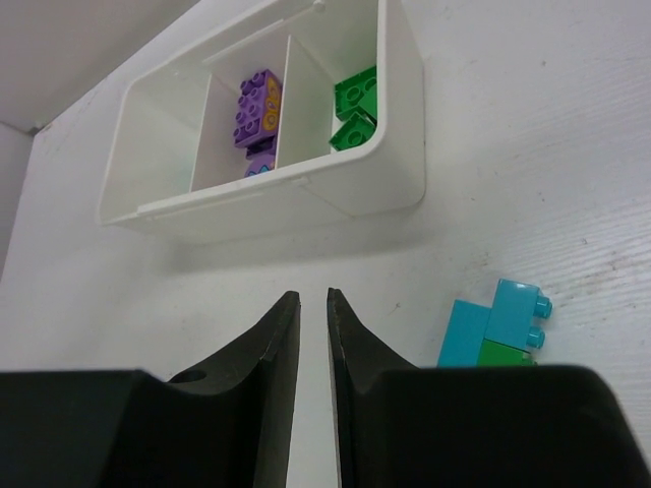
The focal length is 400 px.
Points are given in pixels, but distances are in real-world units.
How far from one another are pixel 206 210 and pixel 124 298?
8.93 inches

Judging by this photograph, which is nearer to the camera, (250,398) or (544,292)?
(250,398)

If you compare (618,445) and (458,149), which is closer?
(618,445)

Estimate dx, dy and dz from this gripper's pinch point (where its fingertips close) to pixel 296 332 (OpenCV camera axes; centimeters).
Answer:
(-0.5, 1.0, -1.4)

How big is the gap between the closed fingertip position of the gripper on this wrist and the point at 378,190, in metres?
0.115

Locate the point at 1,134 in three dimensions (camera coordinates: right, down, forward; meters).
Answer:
(-0.631, -0.217, 0.769)

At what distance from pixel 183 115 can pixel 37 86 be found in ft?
1.621

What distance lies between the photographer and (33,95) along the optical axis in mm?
711

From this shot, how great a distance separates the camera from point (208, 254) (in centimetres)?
38.3

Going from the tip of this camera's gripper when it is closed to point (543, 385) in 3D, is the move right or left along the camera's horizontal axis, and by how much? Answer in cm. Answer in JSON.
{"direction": "right", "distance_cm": 2.3}

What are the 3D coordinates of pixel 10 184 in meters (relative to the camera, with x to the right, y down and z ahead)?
(-0.605, -0.119, 0.758)

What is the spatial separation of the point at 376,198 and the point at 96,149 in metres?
0.510

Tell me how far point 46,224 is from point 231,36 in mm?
496

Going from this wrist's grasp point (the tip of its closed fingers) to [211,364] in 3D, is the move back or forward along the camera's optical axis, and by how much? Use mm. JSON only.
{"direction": "back", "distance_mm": 68}

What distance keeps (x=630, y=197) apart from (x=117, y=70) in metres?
0.687

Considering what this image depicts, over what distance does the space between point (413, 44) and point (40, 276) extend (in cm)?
59.2

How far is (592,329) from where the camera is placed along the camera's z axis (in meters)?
0.203

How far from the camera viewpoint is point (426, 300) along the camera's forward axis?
254 mm

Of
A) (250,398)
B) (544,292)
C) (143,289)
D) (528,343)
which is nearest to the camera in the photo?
(250,398)

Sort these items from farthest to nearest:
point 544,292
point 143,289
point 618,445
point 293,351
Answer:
point 143,289 → point 544,292 → point 293,351 → point 618,445

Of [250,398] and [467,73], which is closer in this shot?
[250,398]

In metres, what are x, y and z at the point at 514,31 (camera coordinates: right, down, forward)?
(0.128, -0.148, 0.271)

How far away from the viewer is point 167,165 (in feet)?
1.270

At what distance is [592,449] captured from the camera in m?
0.030

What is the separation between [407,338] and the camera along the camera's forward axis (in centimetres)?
25.5

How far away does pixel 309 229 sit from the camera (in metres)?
0.322

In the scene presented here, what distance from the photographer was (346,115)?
0.311 meters
